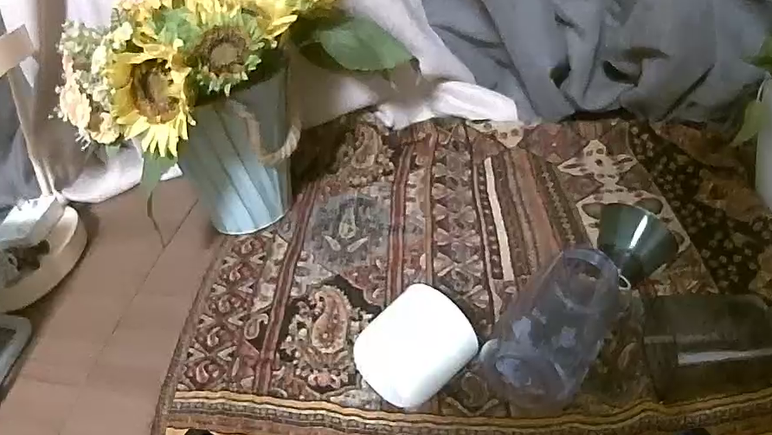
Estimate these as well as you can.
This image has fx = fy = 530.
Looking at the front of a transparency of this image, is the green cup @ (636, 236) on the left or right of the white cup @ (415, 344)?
Right.

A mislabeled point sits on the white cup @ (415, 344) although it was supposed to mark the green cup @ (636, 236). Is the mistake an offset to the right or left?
Left.

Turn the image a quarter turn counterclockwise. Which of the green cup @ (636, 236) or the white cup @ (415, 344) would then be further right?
The white cup.

